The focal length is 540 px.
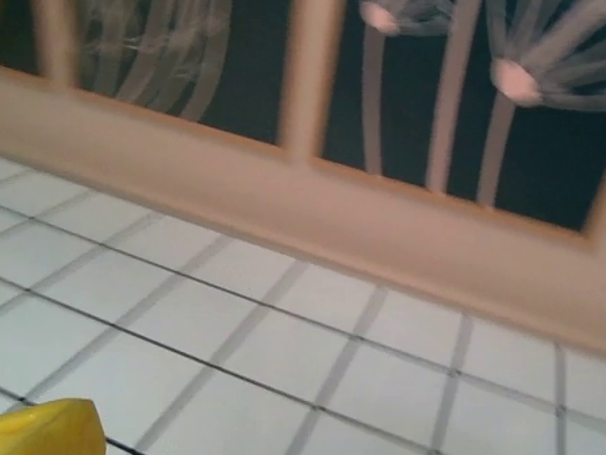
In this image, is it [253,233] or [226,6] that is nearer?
[226,6]

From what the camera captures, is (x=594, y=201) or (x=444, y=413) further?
(x=594, y=201)

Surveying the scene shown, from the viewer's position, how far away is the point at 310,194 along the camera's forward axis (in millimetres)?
647

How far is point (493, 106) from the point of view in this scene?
1.708 feet

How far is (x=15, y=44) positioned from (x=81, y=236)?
1.019ft

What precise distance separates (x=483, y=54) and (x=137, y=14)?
406 mm

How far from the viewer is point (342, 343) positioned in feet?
1.686

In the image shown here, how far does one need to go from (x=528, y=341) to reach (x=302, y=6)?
0.426 meters

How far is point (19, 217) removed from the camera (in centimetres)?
64.3

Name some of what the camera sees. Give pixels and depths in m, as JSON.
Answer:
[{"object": "flowered wall", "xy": [516, 73], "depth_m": 0.500}]

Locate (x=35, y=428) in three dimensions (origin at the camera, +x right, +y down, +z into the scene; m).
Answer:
(-0.039, 0.030, 0.082)

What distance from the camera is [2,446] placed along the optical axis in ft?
0.252

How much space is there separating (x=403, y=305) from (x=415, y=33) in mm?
284

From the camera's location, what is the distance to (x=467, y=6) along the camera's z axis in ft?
1.625

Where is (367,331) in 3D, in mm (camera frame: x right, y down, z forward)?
(65, 104, 534)

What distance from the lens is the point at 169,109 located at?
682 millimetres

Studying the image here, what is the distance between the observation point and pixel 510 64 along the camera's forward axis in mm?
499

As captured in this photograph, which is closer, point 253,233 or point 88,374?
point 88,374
